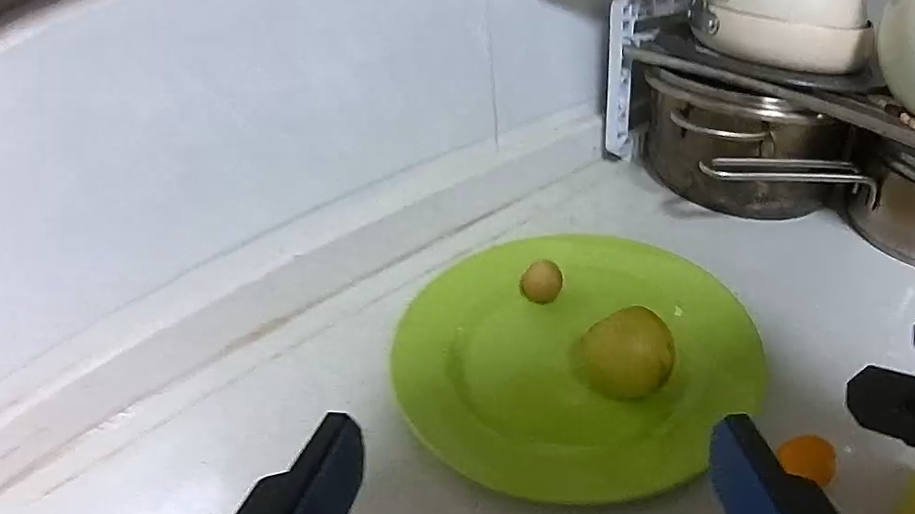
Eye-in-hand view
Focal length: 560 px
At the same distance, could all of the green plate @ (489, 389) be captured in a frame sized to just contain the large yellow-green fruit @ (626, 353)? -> no
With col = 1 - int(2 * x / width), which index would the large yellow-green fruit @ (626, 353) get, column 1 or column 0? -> column 0
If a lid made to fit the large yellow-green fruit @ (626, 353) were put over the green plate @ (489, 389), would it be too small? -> yes
